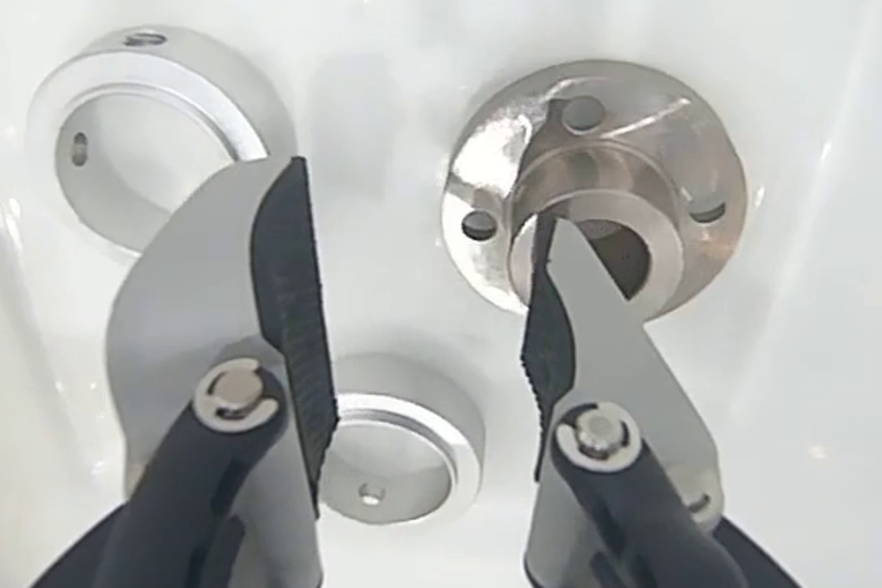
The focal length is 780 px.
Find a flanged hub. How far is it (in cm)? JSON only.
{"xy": [635, 142], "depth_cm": 13.7}
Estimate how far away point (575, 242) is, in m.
0.126
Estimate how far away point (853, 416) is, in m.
0.178
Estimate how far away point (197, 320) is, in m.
0.104
